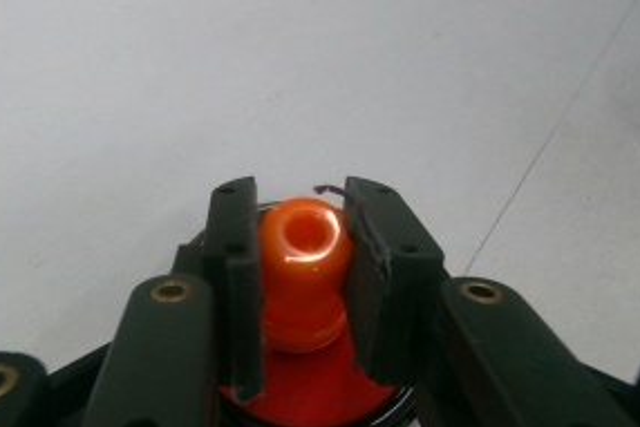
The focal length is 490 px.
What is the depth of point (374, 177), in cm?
15.6
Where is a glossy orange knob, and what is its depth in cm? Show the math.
Location: (303, 238)
Opposite edges: (306, 200), (306, 349)
Size in the image = 349 − 200 = 149 px
Physical size ≈ 3.1 cm
Depth = focal length × physical size / size in the image = 490 × 3.1 / 149 = 10.2 cm
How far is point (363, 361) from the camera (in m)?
0.088
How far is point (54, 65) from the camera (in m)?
0.171
